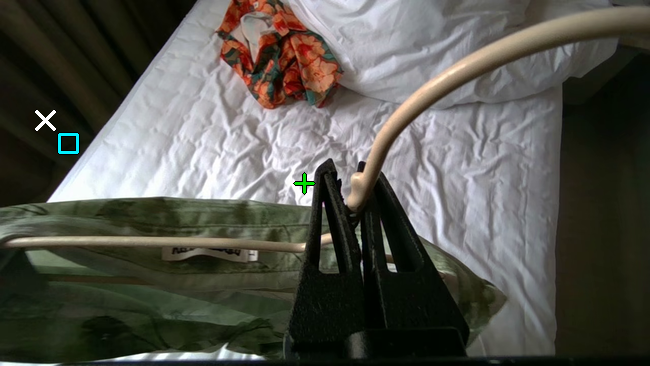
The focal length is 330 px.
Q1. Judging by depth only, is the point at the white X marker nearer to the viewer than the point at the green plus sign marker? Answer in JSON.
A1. {"estimate": false}

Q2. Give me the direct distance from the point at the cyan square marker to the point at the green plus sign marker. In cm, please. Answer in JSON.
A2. {"estimate_cm": 133.2}

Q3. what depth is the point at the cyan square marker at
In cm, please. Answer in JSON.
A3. {"estimate_cm": 147.8}

